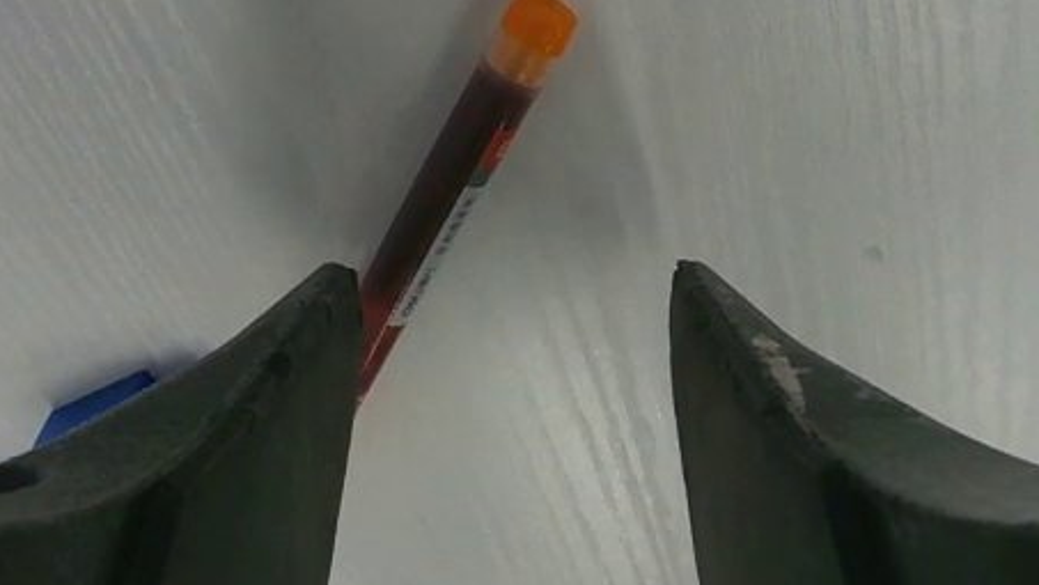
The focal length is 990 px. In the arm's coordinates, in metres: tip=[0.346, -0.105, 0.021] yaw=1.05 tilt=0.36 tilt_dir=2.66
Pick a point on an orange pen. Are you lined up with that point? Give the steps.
Orange pen: pixel (540, 24)
Spot straight below the gripper: (513, 235)
Error right in the picture ≈ 0.005 m
Error up in the picture ≈ 0.038 m
Picture right, in the arm's axes = (cos(yaw), sin(yaw)) = (cos(1.05), sin(1.05)) = (0.498, 0.867)
Picture up, in the arm's axes = (-sin(yaw), cos(yaw)) = (-0.867, 0.498)
Move = error right × picture right + error up × picture up = 0.005 × (0.498, 0.867) + 0.038 × (-0.867, 0.498) = (-0.030, 0.023) m
Target = tip + move = (0.346, -0.105) + (-0.030, 0.023) = (0.316, -0.082) m
Length of the move = √((-0.030)² + 0.023²) = 0.038 m
Lined up (within 0.02 m)? 0.038 ≥ 0.02, so no
